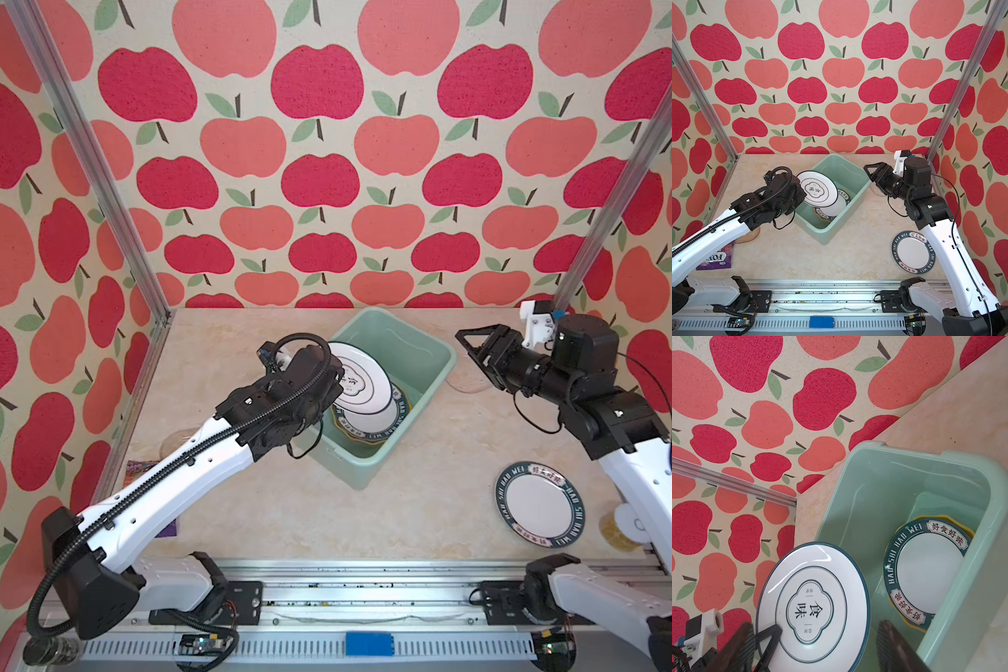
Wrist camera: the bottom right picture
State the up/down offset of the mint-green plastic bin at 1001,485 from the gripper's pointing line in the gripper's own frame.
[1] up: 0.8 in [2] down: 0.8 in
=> 1
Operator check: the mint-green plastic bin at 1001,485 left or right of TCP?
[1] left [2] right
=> 2
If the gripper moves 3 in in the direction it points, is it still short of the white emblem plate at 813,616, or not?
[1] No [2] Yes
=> 2
